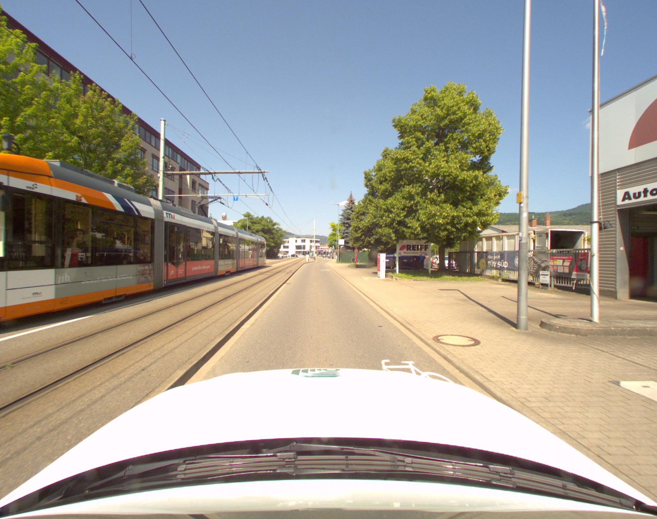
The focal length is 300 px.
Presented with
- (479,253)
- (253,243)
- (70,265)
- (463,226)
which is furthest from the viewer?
(253,243)

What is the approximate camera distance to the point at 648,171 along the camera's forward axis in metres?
9.61

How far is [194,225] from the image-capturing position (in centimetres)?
1303

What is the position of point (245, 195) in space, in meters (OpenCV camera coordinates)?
(-5.43, -4.11, 19.10)

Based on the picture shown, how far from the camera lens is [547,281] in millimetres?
13327

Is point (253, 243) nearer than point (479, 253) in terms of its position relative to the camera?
No

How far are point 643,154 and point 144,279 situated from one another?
1586 cm

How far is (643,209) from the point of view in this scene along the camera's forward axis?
10.7 m

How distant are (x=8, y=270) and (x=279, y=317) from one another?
511 centimetres

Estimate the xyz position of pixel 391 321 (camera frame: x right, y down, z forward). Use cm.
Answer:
(144, 141, 708)

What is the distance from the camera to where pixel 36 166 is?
18.0 ft

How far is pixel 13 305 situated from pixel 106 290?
2.35 metres

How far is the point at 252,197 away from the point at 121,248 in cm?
1105

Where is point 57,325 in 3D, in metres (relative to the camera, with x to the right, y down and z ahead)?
(-5.06, 1.21, 5.33)

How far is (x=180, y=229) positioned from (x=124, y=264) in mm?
3677

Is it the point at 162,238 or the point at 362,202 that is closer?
the point at 162,238

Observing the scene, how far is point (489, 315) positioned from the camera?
734 centimetres

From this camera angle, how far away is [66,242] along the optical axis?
6132 millimetres

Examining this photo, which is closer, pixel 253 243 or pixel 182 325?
pixel 182 325

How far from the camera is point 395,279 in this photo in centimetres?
1687

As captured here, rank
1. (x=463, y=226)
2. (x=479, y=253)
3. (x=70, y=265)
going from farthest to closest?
(x=479, y=253), (x=463, y=226), (x=70, y=265)

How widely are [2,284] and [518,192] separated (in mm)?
9510

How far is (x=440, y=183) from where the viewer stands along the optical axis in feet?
61.4
